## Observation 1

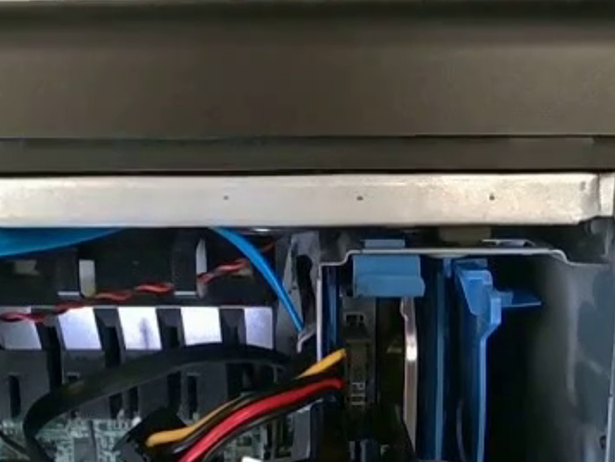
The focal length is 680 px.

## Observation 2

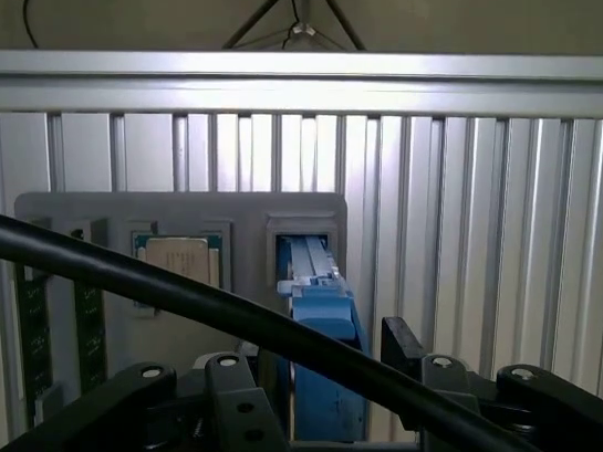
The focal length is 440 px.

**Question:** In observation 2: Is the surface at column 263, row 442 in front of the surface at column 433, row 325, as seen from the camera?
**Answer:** Yes.

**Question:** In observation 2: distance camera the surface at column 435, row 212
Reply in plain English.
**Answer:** Around 0.278 m.

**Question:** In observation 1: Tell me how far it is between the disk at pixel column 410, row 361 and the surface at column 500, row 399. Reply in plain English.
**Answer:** Best guess: 0.067 m.

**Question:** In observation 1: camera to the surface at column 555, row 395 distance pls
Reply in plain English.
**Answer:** 0.200 m.

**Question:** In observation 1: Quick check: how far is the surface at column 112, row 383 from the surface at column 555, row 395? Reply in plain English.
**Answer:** Estimated: 0.135 m.

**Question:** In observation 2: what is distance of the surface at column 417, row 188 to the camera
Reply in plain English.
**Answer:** I'd estimate 0.275 m.

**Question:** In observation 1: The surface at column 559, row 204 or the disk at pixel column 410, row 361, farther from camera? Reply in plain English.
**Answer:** The disk at pixel column 410, row 361 sits farther back.

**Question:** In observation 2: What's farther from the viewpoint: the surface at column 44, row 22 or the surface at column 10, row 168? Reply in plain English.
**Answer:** The surface at column 44, row 22, I'd say.

